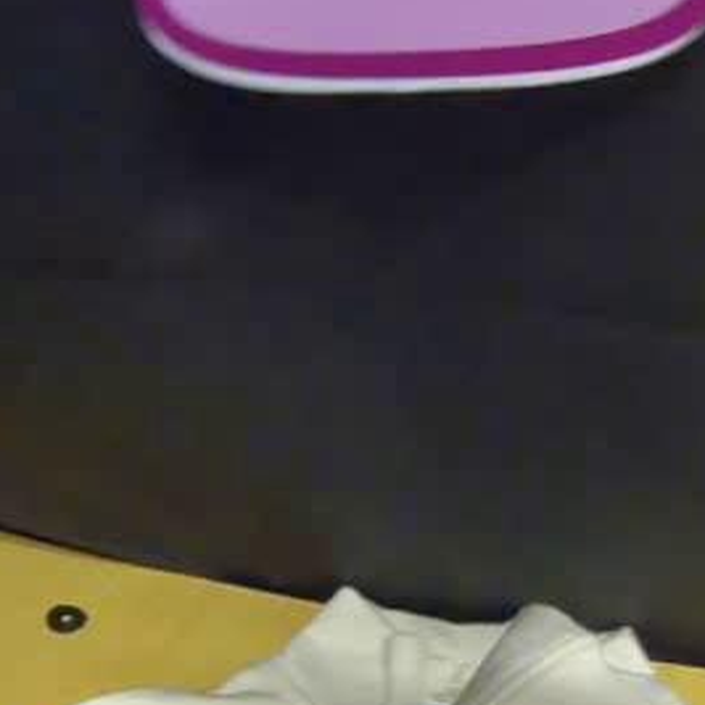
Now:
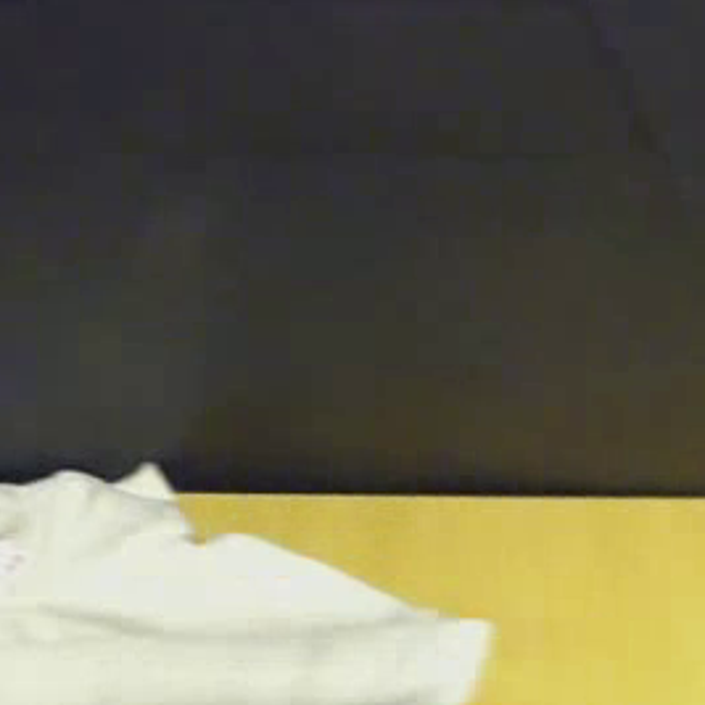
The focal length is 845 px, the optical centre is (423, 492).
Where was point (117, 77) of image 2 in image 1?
out of view
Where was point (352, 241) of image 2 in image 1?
out of view
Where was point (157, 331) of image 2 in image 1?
out of view
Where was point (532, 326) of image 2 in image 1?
out of view
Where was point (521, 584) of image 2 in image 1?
out of view
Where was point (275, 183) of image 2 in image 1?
out of view
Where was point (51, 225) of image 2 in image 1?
out of view
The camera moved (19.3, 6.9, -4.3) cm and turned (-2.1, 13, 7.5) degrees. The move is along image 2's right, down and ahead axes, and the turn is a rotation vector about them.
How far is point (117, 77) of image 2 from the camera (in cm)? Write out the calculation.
Match in image 1: out of view, so can't triangulate
Depth by eye ≈ 24.6 cm
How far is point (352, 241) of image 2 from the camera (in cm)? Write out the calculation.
Match in image 1: out of view, so can't triangulate
Depth by eye ≈ 32.1 cm
